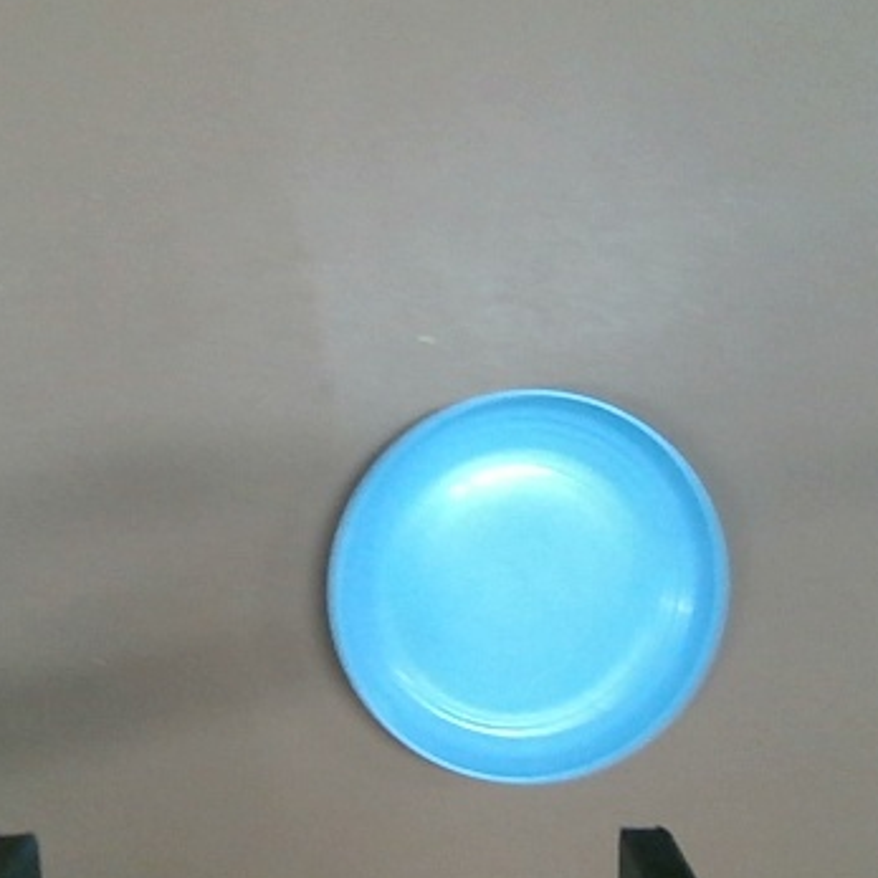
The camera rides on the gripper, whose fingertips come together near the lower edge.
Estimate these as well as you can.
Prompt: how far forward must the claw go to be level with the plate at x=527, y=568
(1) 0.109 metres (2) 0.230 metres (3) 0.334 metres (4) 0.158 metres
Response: 3

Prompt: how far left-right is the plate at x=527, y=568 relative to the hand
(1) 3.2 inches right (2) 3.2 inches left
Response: 1

